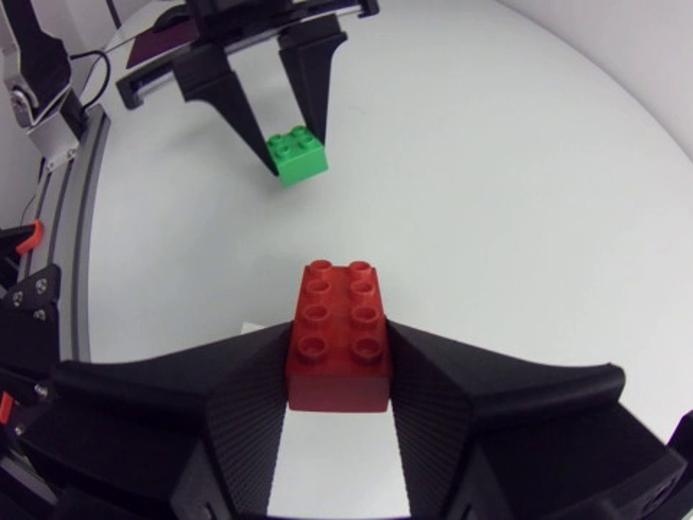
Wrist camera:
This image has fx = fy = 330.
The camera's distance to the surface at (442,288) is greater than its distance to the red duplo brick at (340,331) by 4.8 inches.
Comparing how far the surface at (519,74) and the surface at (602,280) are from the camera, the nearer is the surface at (602,280).
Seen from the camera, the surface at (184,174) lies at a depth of 11.6 inches.
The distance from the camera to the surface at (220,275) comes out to 9.5 inches.
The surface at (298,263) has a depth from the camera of 9.6 inches.
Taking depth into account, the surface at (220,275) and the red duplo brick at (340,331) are 6.4 inches apart.
